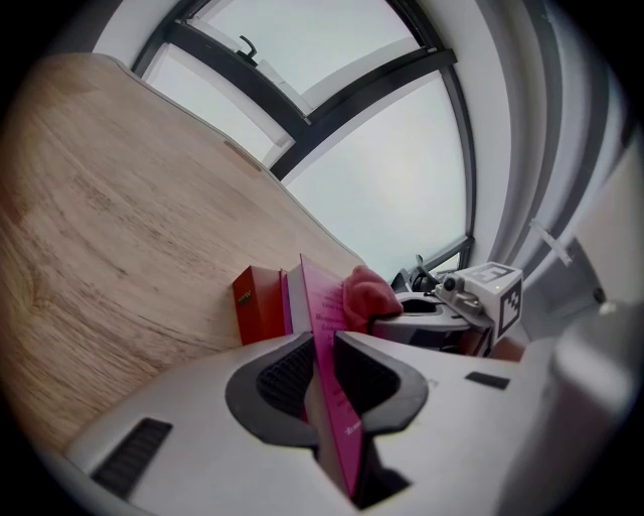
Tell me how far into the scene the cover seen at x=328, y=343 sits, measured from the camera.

Around 105 mm.

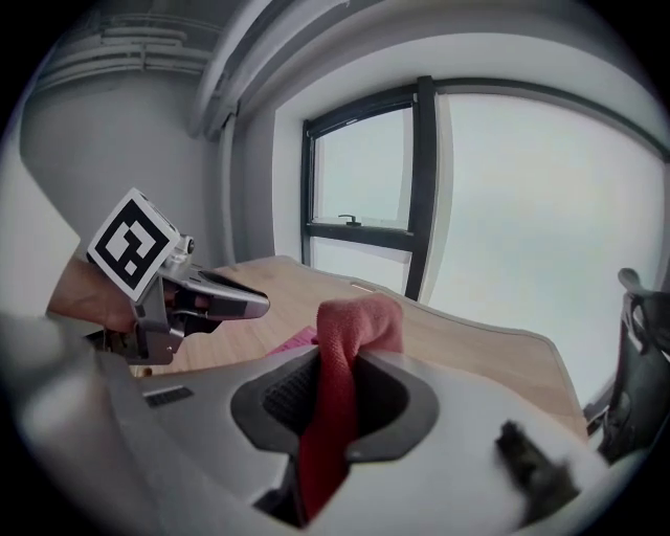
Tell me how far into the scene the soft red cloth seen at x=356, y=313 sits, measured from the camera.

Around 102 mm.

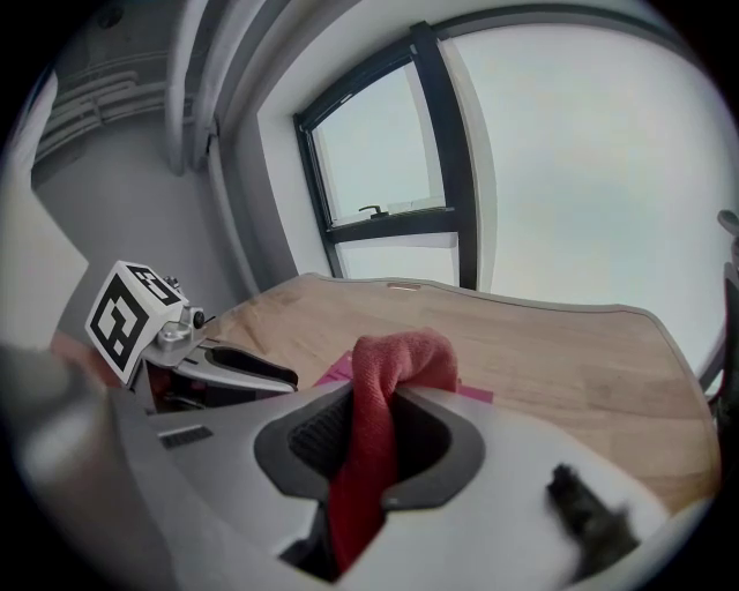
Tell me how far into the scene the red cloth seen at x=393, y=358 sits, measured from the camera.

Around 97 mm.

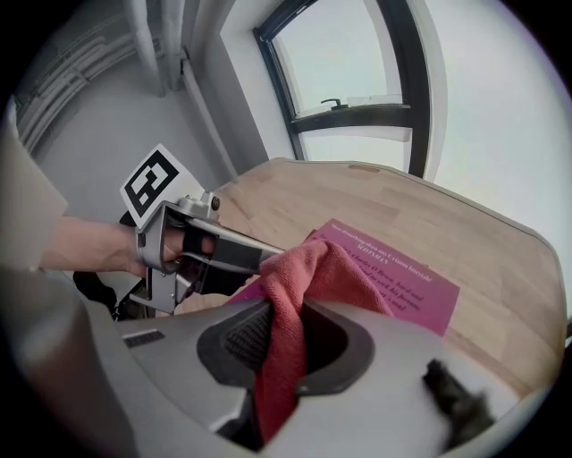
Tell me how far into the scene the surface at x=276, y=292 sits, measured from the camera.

Around 92 mm.

